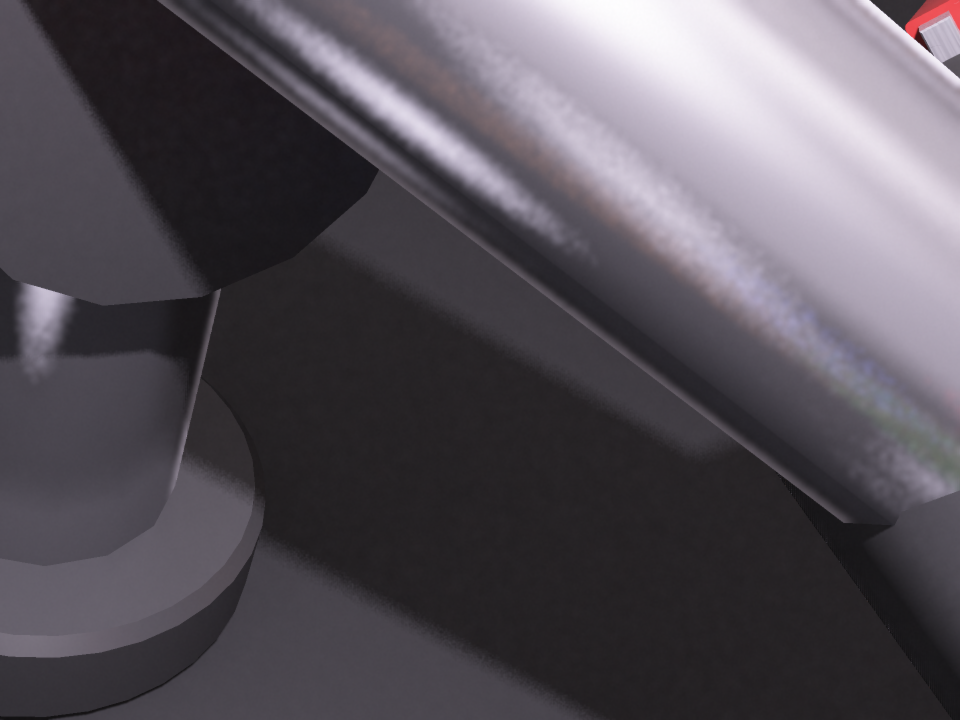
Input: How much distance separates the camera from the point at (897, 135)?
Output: 10.3 inches
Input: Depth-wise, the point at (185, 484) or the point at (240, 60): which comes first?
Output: the point at (240, 60)
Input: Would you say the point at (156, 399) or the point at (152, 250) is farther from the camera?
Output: the point at (156, 399)
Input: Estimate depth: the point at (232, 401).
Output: 21.5 inches
